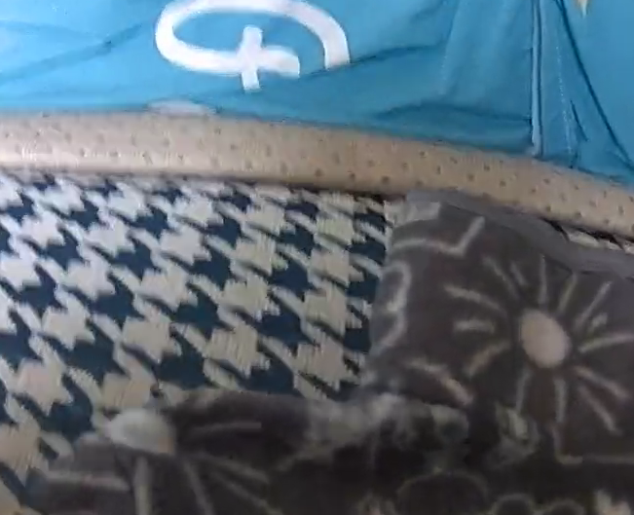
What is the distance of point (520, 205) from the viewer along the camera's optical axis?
277 millimetres

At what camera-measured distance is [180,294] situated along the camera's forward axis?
0.218m

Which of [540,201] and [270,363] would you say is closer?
[270,363]

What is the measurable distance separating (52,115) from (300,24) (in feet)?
0.358

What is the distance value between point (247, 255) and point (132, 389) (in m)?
0.068

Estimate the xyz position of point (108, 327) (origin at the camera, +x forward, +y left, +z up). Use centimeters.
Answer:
(20.3, 6.2, -2.0)

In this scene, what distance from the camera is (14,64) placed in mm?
279

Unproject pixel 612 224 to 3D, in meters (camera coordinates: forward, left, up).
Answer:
(0.281, -0.124, 0.017)

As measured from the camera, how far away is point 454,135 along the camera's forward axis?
0.954 ft

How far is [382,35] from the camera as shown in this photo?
0.278 metres

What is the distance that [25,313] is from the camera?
0.665 feet

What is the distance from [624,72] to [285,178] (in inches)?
6.01

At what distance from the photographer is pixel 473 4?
0.273 metres

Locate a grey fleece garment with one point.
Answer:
(541, 351)

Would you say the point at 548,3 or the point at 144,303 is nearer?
the point at 144,303

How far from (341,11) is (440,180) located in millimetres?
79

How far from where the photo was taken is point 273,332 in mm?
212
